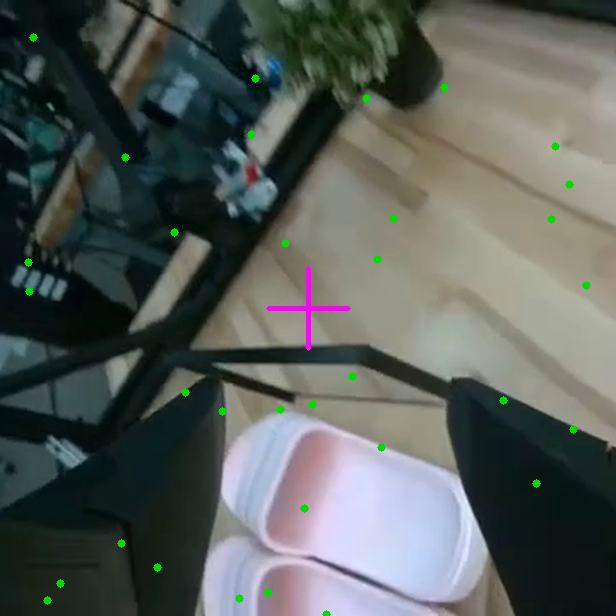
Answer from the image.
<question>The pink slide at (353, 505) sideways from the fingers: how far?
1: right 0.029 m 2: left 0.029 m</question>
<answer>1</answer>
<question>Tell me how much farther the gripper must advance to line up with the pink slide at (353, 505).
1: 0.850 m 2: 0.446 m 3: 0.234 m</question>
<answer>3</answer>
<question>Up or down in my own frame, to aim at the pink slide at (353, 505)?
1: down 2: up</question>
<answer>1</answer>
